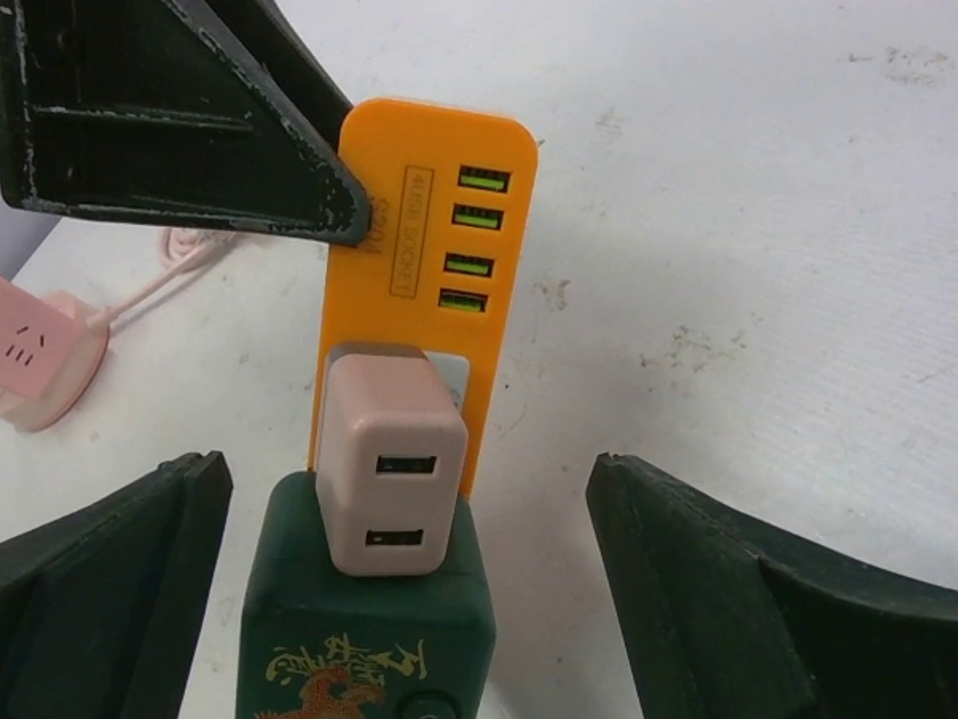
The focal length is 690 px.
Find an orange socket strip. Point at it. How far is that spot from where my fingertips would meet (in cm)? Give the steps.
Where the fingertips would meet: pixel (407, 466), depth: about 14.9 cm
Orange socket strip: pixel (443, 160), depth: about 16.7 cm
Forward = object depth - fingertip depth = 16.7 - 14.9 = 1.8 cm
Right of the fingertips: about 0.8 cm
Down from the fingertips: about -7.2 cm
Distance = sqrt(forward^2 + right^2 + down^2) = sqrt(1.8^2 + 0.8^2 + (-7.2)^2) = 7.5 cm
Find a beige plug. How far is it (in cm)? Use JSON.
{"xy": [391, 426], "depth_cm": 13.9}
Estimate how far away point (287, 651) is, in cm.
14.6
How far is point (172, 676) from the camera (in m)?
0.12
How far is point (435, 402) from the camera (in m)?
0.15
